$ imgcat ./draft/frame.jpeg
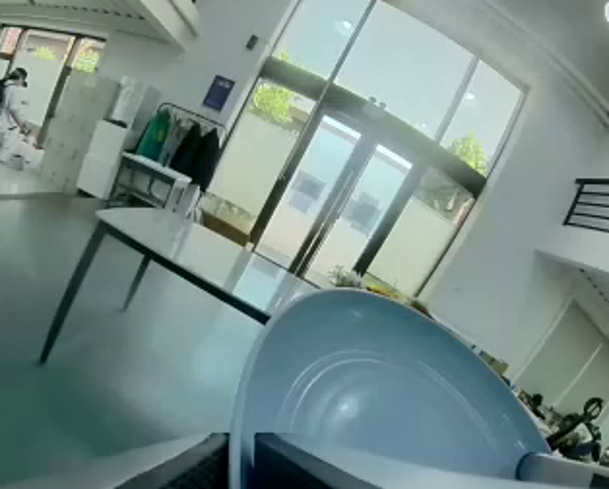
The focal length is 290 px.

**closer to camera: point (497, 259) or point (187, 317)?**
The nearer one is point (187, 317).

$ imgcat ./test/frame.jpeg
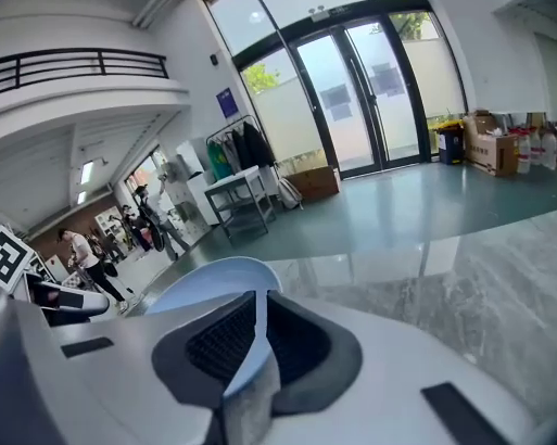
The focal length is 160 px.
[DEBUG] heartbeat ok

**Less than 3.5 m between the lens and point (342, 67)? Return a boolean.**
true

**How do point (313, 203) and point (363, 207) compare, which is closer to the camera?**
Point (363, 207) is nearer the lens.

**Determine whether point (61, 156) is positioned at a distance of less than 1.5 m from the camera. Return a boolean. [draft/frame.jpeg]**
false

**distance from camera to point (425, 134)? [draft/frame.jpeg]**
That's 3.90 m.

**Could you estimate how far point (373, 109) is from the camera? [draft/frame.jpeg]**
Roughly 3.80 m.

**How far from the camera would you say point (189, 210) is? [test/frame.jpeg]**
I'd say 2.97 m.

